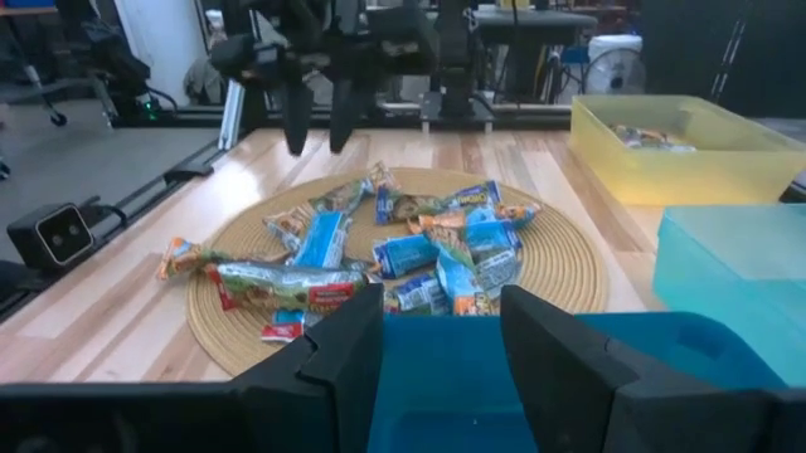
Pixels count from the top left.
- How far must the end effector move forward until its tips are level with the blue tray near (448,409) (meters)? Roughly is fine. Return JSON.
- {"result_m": 0.09}
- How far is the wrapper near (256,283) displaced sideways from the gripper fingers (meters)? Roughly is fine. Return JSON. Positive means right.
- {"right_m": -0.12}
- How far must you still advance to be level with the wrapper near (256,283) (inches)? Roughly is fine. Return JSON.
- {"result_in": 6}
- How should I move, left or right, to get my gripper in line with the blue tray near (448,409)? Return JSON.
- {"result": "right"}
